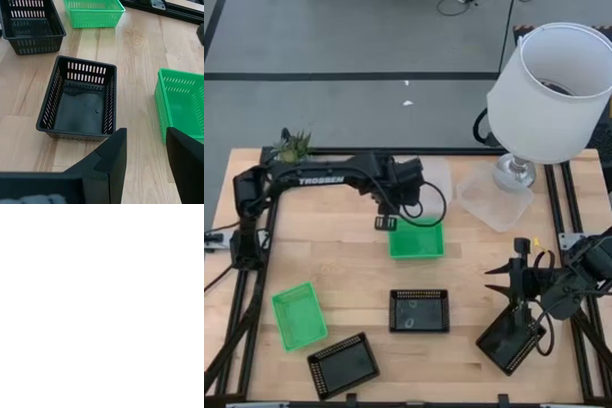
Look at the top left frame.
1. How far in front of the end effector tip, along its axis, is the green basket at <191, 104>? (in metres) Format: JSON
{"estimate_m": 0.29}
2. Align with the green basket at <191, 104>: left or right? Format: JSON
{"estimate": "right"}
